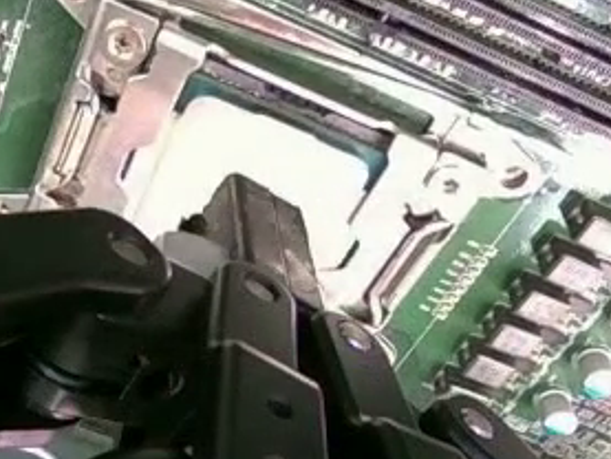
(1) What is the depth value of the spot at <230, 80>? Tell me briefly.
Solution: 0.168 m from the camera.
(2) which one closer to camera, the spot at <389, 104> or the spot at <279, 254>? Tell me briefly.
Solution: the spot at <279, 254>
(3) What's the z-distance of the cpu at pixel <241, 135> from the camera? Answer in a sentence.
Solution: I'd say 0.172 m.
(4) Say the depth of the spot at <594, 164>. Tell me briefly.
Solution: Close to 0.185 m.
(5) What's the range from the camera to the spot at <115, 109>? Answer in a sentence.
Solution: It's roughly 0.173 m from the lens.
(6) please estimate depth for the spot at <590, 104>
Tell me briefly.
Solution: Around 0.175 m.
(7) How far away does the spot at <129, 40> sit from the point where this was shot? Tell me briefly.
Solution: Close to 0.164 m.
